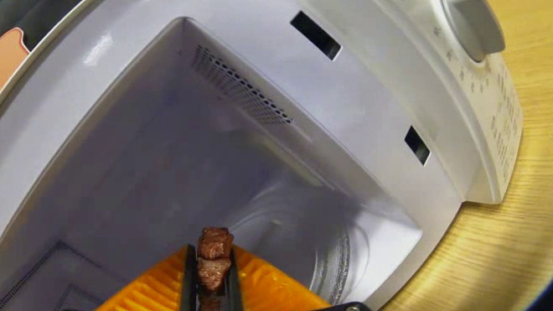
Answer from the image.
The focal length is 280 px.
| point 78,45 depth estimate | 6.4 centimeters |
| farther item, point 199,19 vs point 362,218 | point 362,218 |
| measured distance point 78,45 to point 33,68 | 1.9 centimeters |
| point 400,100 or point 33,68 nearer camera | point 33,68 |
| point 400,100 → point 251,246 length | 21.6 centimeters |
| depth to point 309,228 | 22.1 centimeters |
